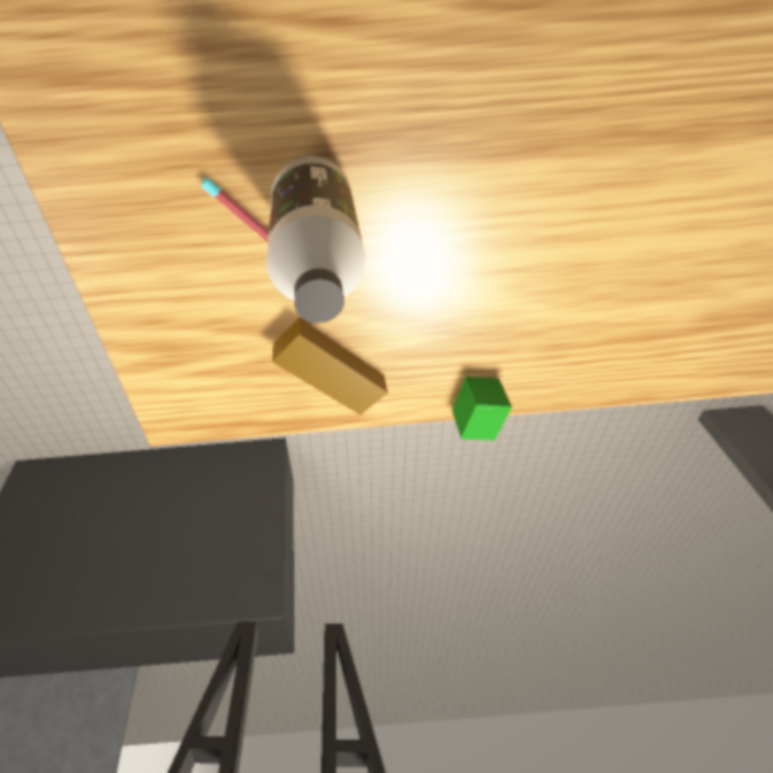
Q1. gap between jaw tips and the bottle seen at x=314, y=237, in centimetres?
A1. 23.3 centimetres

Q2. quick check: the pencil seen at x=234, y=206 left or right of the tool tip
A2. Left

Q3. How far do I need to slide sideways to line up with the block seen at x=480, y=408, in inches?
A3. Right: 6.3 inches

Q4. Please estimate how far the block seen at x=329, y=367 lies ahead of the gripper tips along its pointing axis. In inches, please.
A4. 13.7 inches

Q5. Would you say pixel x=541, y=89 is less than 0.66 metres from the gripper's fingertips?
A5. Yes

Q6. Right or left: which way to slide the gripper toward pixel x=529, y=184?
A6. Right

